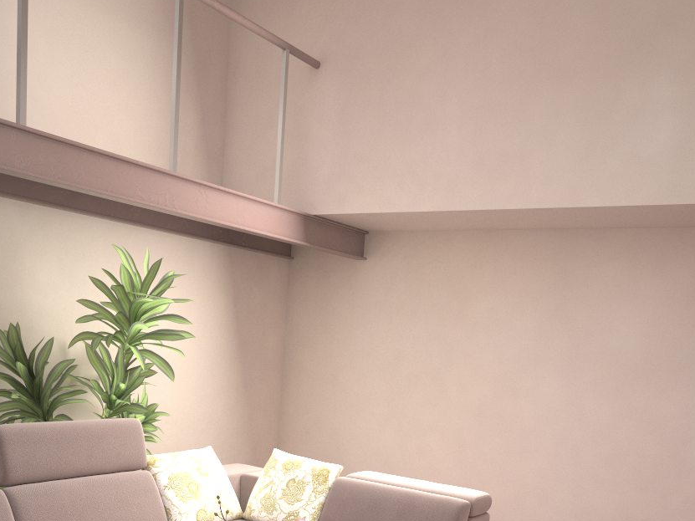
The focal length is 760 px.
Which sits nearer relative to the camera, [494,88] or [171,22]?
[494,88]

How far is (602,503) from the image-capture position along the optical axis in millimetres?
4555

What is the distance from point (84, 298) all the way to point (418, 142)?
87.0 inches

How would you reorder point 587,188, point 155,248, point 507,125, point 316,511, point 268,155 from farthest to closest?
point 268,155 > point 155,248 > point 507,125 > point 587,188 > point 316,511

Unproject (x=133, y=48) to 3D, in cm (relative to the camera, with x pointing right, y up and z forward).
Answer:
(-131, 125, 518)

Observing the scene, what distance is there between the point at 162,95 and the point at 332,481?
283cm

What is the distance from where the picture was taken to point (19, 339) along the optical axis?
12.8 feet

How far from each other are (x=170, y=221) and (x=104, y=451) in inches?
78.4

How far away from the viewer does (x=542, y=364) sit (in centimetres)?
493

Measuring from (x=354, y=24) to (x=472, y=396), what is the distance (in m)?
2.50

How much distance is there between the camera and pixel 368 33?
5205 mm

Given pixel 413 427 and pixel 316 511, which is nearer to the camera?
pixel 316 511

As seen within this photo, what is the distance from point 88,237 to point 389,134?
193 centimetres

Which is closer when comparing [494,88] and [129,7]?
[494,88]

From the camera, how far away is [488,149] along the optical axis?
4.62 metres

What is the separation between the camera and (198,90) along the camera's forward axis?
18.4ft

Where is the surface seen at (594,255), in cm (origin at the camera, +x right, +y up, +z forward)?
(155, 3, 485)

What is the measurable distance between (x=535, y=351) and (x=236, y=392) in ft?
7.36

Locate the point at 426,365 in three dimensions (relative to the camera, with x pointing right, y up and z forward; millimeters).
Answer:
(562, -742, 5413)

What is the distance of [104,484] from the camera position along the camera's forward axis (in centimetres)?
348

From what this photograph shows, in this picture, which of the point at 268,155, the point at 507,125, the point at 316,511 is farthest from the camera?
the point at 268,155

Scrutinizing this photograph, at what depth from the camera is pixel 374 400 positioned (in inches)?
221

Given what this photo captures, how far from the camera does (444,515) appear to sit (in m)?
3.48
